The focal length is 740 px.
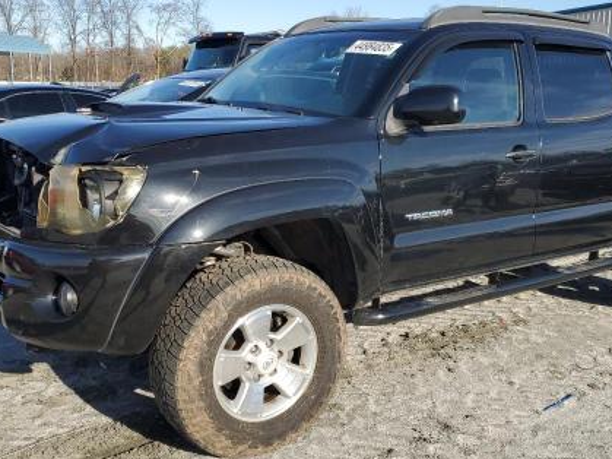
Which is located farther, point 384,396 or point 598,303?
point 598,303

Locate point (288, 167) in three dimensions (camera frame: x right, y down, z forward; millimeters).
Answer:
(-74, -271, 3263)

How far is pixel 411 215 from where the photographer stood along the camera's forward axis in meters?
3.67

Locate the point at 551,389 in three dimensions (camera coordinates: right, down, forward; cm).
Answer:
(138, 90, 404)

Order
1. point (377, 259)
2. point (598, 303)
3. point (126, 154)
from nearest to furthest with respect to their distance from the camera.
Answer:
point (126, 154), point (377, 259), point (598, 303)

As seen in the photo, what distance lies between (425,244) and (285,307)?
0.89m

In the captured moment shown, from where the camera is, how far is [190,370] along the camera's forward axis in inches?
120

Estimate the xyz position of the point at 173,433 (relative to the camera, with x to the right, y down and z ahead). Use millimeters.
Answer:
(-635, 979, 3579)

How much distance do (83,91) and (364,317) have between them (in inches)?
311

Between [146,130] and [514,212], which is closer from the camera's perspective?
[146,130]

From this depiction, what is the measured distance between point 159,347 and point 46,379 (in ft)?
4.58

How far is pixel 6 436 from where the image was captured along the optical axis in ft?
11.6

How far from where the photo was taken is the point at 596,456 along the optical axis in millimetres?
3269

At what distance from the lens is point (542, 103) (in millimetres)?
4306

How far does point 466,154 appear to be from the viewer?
3838mm

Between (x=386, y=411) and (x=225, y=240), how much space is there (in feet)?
4.32

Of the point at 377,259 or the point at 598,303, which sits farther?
the point at 598,303

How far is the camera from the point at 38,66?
5659 centimetres

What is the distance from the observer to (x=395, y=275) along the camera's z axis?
12.2ft

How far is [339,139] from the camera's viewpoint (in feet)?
11.3

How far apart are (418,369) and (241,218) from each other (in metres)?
1.77

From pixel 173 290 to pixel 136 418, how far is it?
3.30 ft

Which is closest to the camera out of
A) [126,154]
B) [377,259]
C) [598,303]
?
[126,154]
